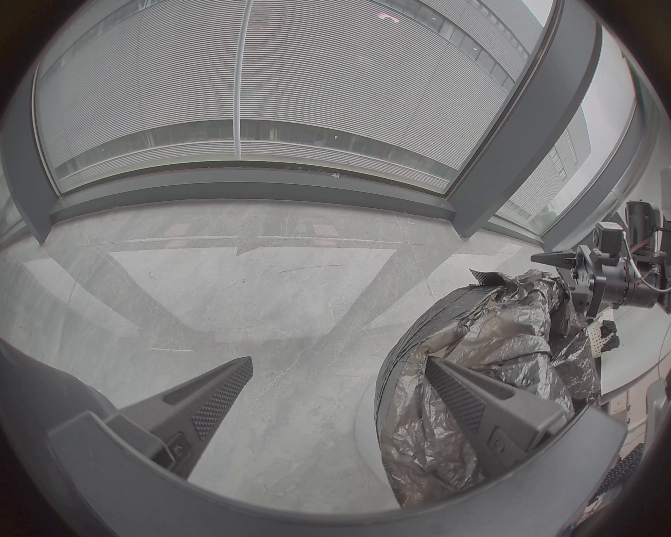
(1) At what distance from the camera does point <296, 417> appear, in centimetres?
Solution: From the viewpoint of this photo, point <296, 417> is 19.4 centimetres away.
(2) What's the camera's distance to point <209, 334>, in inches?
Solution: In camera coordinates, point <209, 334> has a depth of 8.6 inches.
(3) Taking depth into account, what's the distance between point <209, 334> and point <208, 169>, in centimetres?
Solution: The direct distance between point <209, 334> and point <208, 169> works out to 37.2 centimetres.
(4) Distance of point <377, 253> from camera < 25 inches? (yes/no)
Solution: yes
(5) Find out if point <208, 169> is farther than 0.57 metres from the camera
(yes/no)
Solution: no
